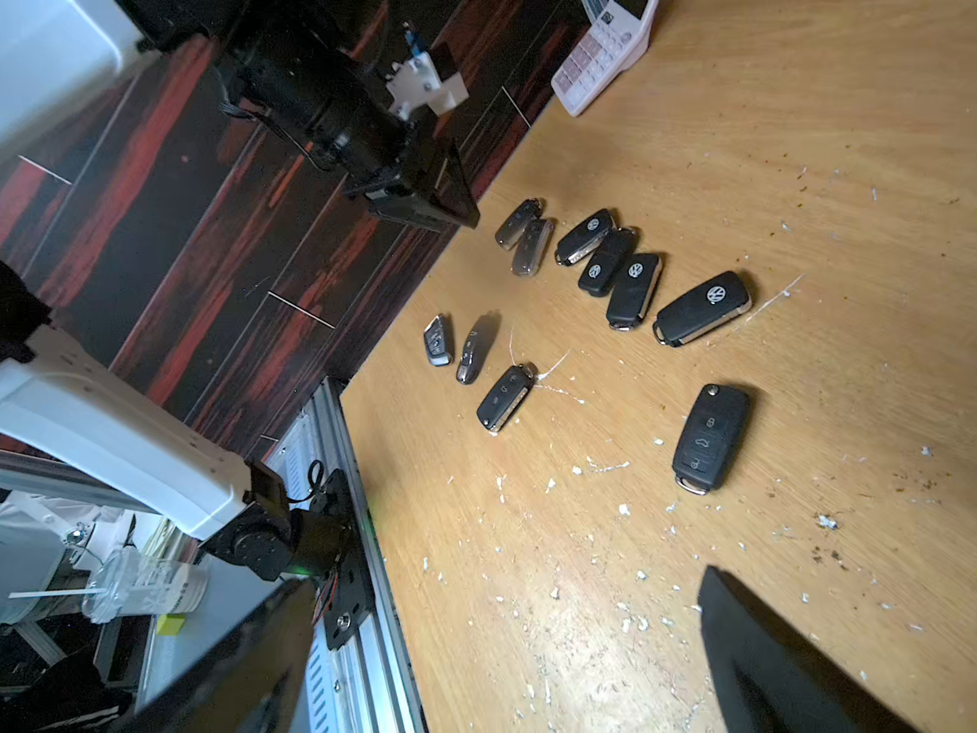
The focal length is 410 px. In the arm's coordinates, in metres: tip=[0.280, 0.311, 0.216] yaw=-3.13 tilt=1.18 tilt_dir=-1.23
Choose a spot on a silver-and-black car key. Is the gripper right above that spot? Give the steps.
Silver-and-black car key: pixel (634, 288)
Where the gripper would land: (730, 637)
Gap right in the picture ~ -0.003 m
Gap up in the picture ~ 0.238 m
Picture right, in the arm's axes = (cos(yaw), sin(yaw)) = (cos(-3.13), sin(-3.13)) = (-1.000, -0.012)
Picture up, in the arm's axes = (-sin(yaw), cos(yaw)) = (0.012, -1.000)
Move = gap right * picture right + gap up * picture up = -0.003 * (-1.000, -0.012) + 0.238 * (0.012, -1.000) = (0.006, -0.238) m
Target = tip + move = (0.280, 0.311) + (0.006, -0.238) = (0.286, 0.073) m
Distance to move = sqrt(0.006**2 + (-0.238)**2) = 0.238 m
Lined up (within 0.02 m)? 0.238 >= 0.02, so no
